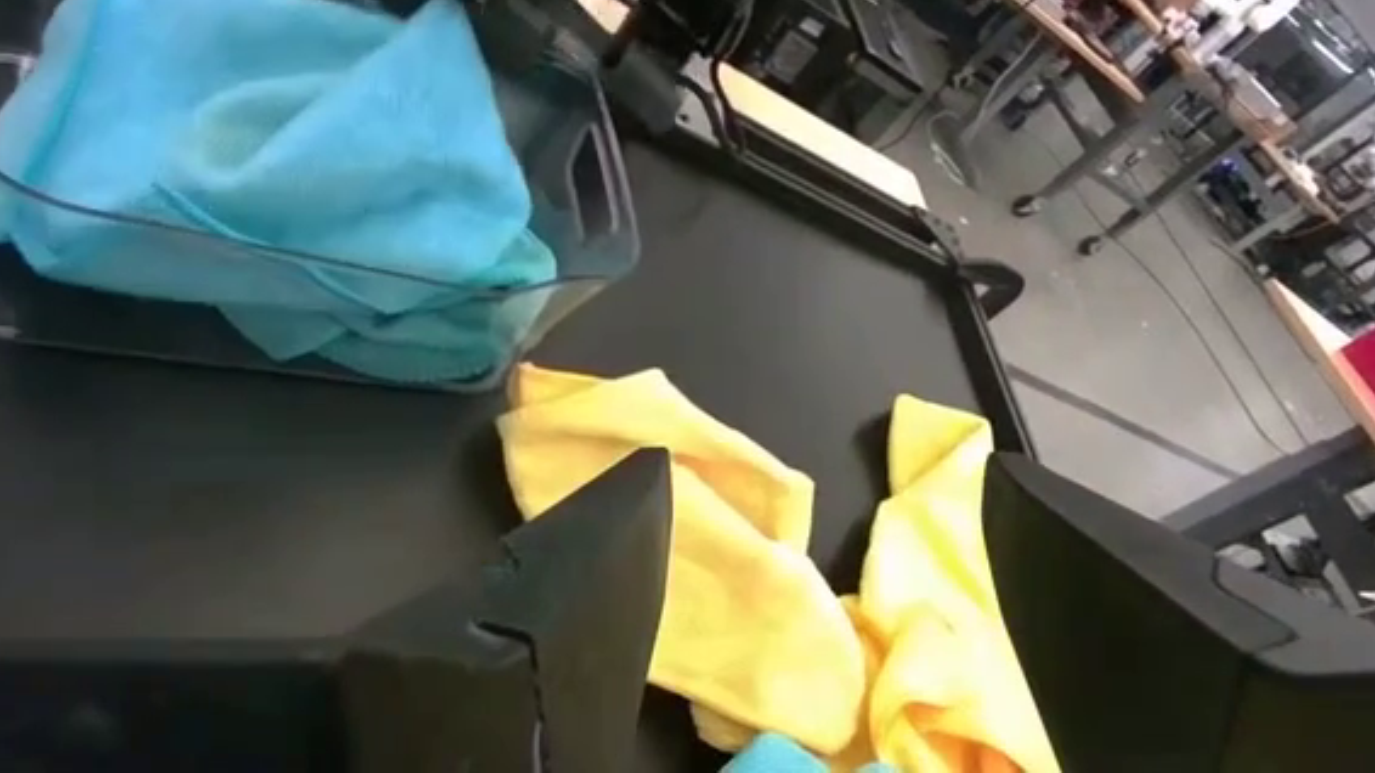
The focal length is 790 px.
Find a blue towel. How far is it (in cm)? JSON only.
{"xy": [236, 108], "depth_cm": 25.0}
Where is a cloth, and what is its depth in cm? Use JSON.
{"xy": [875, 674], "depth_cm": 37.0}
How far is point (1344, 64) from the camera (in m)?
4.69
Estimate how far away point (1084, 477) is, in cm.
270.7
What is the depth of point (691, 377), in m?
0.48
